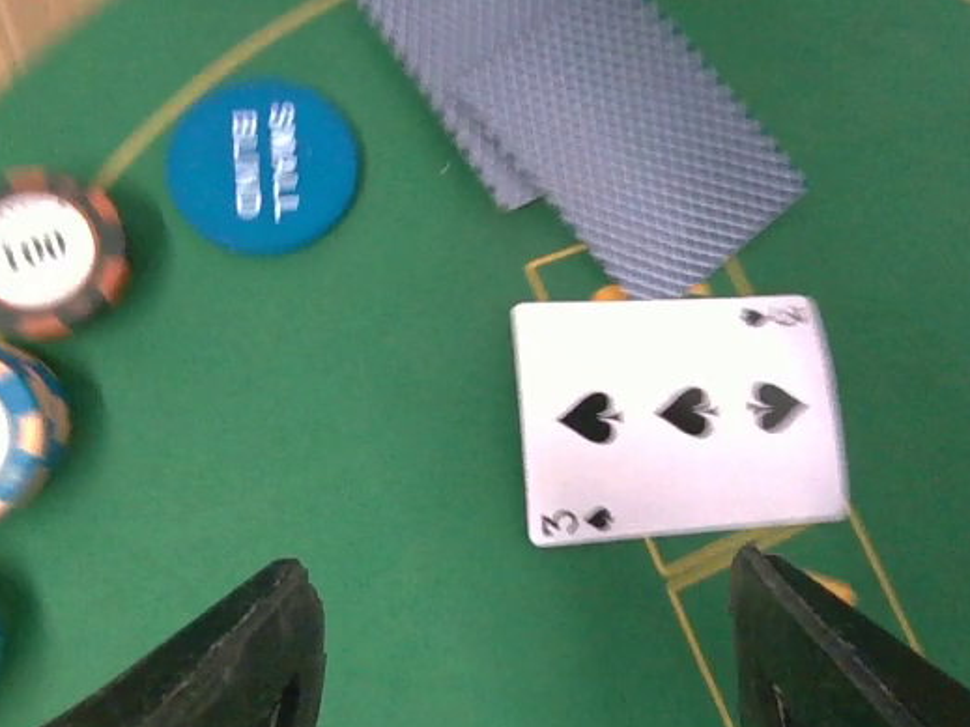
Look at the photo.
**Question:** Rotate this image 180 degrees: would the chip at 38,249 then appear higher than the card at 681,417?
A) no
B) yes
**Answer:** A) no

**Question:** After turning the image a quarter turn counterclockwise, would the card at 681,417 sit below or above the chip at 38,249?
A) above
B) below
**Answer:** A) above

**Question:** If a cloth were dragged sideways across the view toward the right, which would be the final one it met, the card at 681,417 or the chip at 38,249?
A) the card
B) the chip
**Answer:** A) the card

